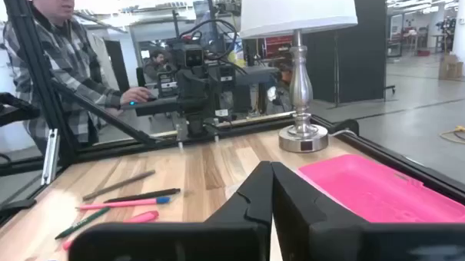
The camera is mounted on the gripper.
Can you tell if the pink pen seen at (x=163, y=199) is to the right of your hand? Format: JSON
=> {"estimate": false}
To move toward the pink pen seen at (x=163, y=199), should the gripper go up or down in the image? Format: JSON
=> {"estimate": "down"}
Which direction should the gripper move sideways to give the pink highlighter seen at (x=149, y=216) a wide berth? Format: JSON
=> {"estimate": "right"}
